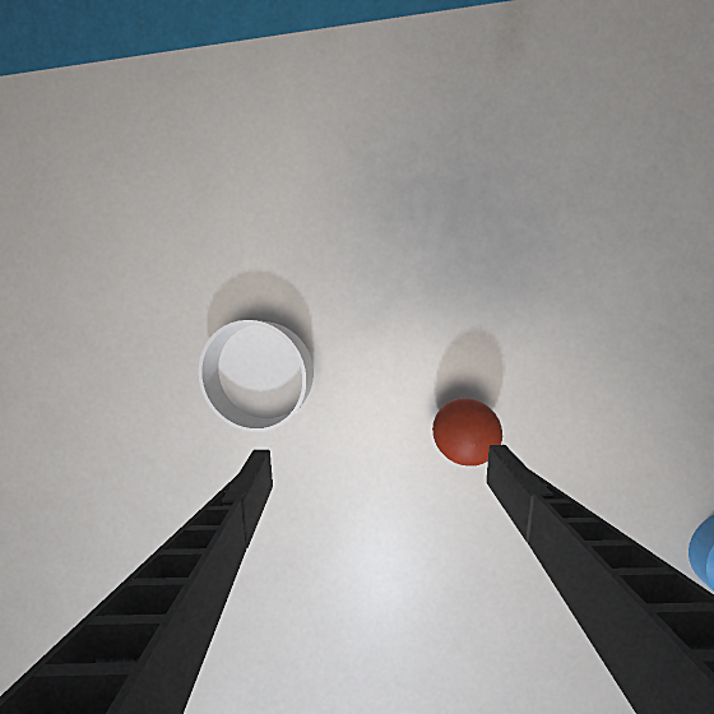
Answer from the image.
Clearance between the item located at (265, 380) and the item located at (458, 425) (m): 0.117
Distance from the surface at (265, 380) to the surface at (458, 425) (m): 0.185
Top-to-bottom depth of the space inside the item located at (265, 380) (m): 0.024
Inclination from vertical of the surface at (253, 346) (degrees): 90
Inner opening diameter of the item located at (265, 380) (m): 0.098
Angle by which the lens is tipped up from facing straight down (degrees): 12
